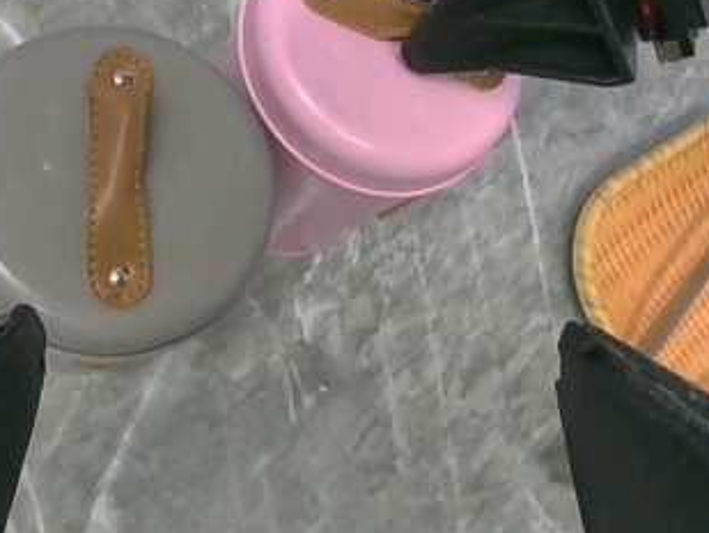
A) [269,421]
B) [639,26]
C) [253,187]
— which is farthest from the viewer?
[269,421]

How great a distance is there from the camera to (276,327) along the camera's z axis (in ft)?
1.50

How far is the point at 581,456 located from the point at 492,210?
0.38 metres

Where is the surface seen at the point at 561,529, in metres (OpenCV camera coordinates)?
(0.111, 0.141, 0.491)

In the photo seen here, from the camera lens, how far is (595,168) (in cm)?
53.6

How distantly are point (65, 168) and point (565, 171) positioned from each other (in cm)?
33.5

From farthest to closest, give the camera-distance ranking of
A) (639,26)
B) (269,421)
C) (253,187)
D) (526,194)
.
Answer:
(526,194), (269,421), (253,187), (639,26)

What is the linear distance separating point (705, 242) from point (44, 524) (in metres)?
0.40

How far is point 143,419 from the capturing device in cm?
42.7

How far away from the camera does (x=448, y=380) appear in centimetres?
48.3

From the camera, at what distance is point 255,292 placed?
0.46m

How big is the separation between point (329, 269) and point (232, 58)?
0.15 metres

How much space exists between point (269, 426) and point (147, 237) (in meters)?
0.19

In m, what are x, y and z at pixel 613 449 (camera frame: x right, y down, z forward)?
(0.035, 0.024, 0.121)

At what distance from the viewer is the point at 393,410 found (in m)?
0.47

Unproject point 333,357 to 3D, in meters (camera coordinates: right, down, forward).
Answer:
(-0.011, 0.046, 0.463)

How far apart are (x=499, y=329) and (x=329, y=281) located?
0.329 feet

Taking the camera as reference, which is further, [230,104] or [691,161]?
[691,161]

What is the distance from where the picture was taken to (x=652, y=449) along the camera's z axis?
0.11 metres

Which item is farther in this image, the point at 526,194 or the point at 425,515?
the point at 526,194

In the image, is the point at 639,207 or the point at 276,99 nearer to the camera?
the point at 276,99

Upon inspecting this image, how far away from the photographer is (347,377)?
465 mm

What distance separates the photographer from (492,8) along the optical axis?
276 mm
